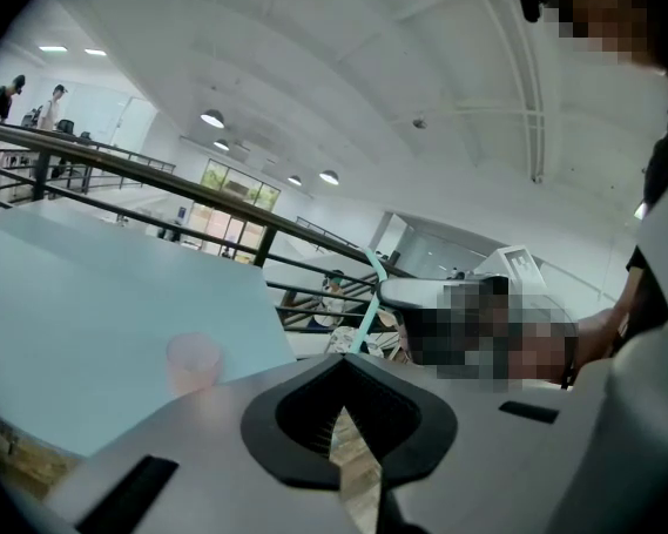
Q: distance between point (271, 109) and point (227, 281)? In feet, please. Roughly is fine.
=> 17 ft
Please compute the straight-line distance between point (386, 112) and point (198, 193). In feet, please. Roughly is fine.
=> 12 ft
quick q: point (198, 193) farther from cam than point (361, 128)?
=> No
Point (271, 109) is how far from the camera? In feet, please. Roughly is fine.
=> 12 ft
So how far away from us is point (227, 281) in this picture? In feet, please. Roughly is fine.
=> 2 ft
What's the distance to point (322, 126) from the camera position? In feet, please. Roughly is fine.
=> 12 ft
